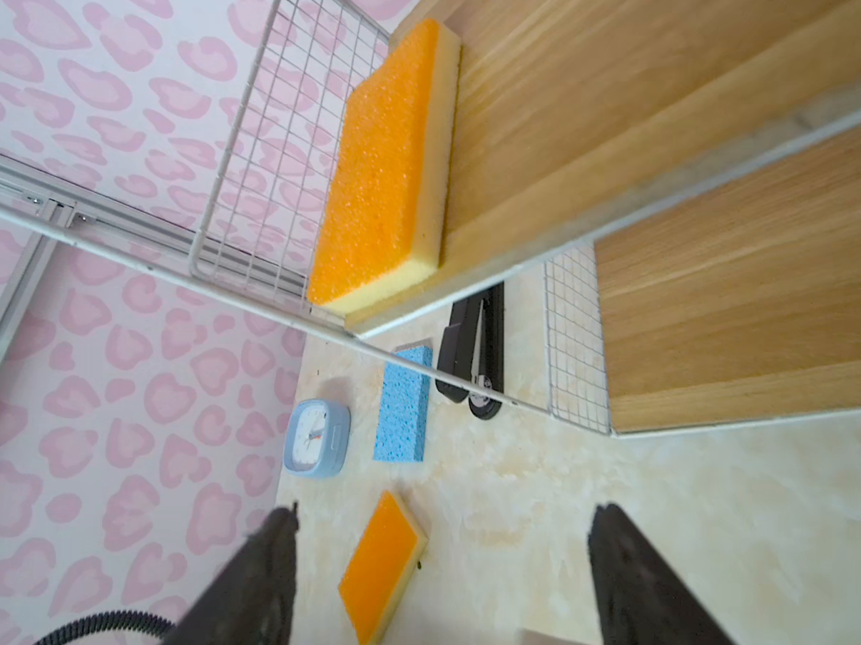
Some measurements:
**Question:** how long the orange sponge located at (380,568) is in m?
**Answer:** 0.120 metres

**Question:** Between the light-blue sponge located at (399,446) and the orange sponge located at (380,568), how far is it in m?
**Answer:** 0.109 metres

